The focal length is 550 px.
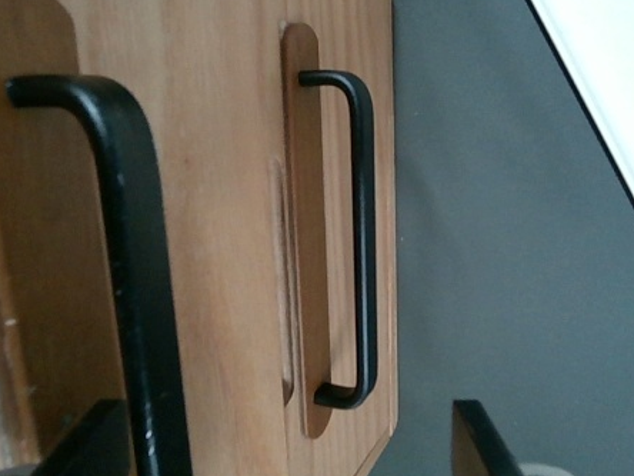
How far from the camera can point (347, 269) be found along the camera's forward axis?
316mm

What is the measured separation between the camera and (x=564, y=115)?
0.328m

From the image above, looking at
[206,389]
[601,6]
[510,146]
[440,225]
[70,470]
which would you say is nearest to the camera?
[70,470]

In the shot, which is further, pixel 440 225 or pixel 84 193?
pixel 440 225

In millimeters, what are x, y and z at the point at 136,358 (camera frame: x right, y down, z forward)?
(-43, 29, 132)

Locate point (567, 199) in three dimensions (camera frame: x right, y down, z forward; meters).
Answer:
(0.155, -0.024, 0.339)

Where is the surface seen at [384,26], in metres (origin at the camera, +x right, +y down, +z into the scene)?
(0.044, -0.138, 0.355)

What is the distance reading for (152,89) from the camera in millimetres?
174

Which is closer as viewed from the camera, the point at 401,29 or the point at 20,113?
the point at 20,113

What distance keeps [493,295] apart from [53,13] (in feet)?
1.041

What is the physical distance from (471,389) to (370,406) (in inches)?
3.17

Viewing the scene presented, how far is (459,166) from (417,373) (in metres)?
0.161

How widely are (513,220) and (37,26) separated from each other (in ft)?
0.985

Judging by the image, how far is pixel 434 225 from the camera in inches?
15.15

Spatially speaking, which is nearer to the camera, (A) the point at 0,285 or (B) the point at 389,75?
(A) the point at 0,285

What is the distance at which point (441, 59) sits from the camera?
35.5cm

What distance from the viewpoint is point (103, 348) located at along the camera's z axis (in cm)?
15.8

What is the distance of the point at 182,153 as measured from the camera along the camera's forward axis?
0.189 metres

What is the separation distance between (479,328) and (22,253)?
31.9 cm

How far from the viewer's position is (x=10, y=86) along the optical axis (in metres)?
0.128

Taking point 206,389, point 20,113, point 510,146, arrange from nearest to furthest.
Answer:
point 20,113 < point 206,389 < point 510,146

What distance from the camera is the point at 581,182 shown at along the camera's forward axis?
1.091 ft

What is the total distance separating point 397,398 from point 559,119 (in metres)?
0.236
